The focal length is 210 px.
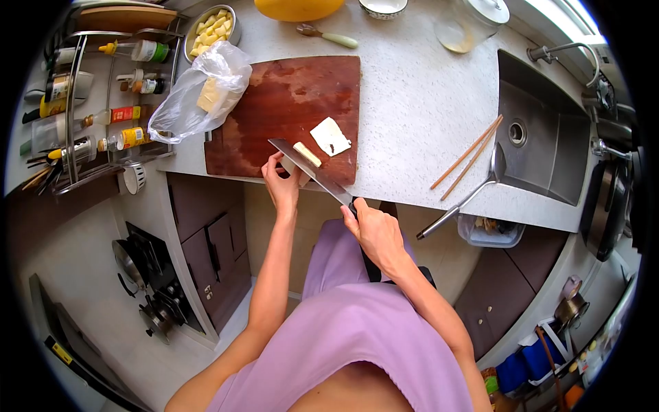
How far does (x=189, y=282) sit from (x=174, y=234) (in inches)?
11.39

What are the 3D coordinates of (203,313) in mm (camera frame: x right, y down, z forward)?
(-710, 659, 955)

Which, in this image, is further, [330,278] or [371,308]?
[330,278]

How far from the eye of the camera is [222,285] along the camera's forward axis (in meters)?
1.176

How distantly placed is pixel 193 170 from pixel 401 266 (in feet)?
1.997

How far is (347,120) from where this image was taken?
0.408 meters

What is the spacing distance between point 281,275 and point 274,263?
0.027 m

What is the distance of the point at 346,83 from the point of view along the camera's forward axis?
0.380 meters

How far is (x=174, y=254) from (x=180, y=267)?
7.5cm

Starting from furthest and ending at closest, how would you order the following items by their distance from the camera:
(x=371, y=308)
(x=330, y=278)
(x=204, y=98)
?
(x=330, y=278) → (x=204, y=98) → (x=371, y=308)

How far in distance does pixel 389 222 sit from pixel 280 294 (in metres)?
0.234

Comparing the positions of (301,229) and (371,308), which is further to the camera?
(301,229)

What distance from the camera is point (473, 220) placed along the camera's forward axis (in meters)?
0.546

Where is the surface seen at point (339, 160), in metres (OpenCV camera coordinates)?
(0.030, -0.084, 0.441)

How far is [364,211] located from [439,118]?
0.276 meters

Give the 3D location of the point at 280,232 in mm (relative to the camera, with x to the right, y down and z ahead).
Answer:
(-81, 58, 379)

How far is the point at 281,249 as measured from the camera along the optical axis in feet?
1.233

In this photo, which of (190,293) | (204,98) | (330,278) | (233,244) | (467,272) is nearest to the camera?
(204,98)

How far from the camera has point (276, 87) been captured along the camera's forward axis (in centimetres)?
40.7

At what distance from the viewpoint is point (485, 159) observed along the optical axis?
390 mm

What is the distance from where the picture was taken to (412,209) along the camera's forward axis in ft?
4.219

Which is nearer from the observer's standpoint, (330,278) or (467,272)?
(330,278)

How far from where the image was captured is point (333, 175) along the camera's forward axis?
45.8 cm
